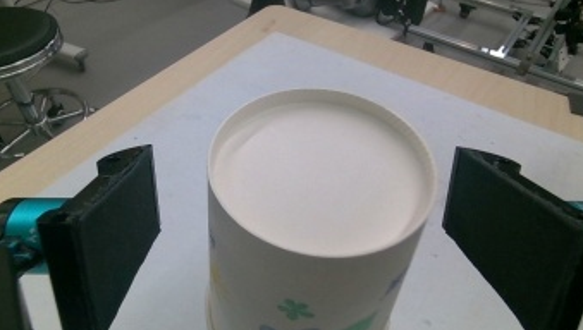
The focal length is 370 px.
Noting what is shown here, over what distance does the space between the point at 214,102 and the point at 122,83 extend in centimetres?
122.8

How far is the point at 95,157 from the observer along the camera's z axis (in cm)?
33.7

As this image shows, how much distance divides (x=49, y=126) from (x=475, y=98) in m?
1.175

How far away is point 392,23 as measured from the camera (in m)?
1.825

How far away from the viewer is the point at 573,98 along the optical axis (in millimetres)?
487

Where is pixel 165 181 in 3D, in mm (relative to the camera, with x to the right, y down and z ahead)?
(-112, 14, 325)

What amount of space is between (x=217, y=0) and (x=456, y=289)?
6.803ft

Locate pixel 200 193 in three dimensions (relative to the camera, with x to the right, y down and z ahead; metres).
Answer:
(-0.079, 0.024, 0.319)

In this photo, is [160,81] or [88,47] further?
[88,47]

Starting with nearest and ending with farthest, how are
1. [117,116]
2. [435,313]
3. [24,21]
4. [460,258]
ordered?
1. [435,313]
2. [460,258]
3. [117,116]
4. [24,21]

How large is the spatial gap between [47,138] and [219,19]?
107.7cm

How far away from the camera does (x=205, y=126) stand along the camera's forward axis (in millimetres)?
377

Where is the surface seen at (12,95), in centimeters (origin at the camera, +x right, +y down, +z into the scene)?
(-78.1, -19.5, 99.0)

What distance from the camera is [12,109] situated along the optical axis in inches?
47.04

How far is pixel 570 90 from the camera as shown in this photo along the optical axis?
1.542 meters

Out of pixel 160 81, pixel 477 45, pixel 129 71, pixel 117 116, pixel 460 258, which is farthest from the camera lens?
pixel 477 45

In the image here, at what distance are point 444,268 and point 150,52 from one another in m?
1.632

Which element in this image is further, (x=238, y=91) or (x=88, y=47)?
(x=88, y=47)

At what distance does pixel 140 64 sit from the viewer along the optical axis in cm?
155.2

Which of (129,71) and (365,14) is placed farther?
(365,14)

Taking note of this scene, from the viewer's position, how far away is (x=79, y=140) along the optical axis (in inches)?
14.52

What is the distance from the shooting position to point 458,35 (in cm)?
188.7

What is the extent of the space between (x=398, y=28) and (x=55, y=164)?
5.807ft
